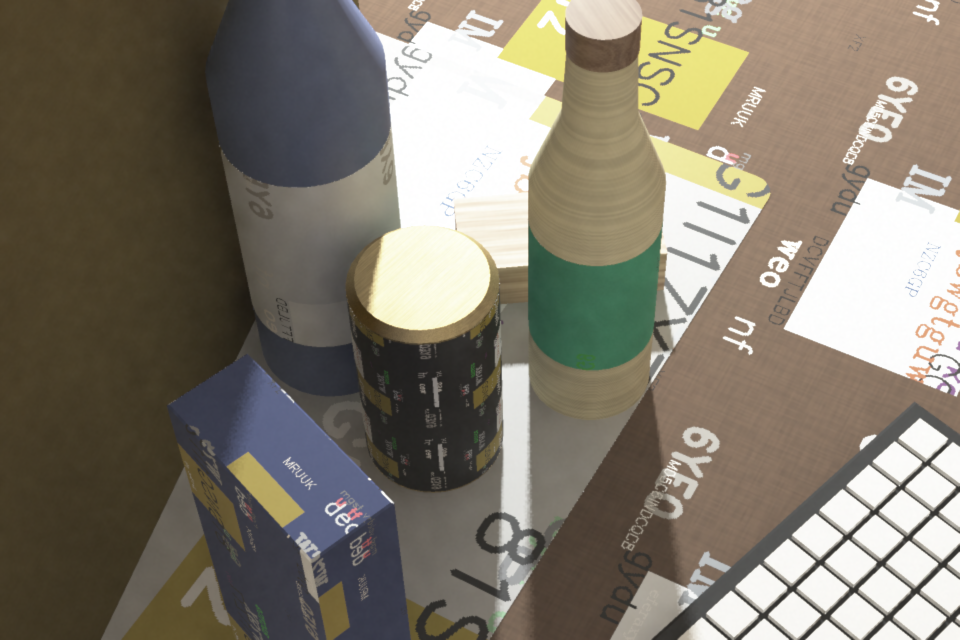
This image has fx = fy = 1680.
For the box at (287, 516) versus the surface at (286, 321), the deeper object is the surface at (286, 321).
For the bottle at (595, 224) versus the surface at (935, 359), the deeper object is the surface at (935, 359).
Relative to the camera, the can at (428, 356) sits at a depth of 70.5 cm.
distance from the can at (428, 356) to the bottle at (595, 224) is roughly 9.0 cm
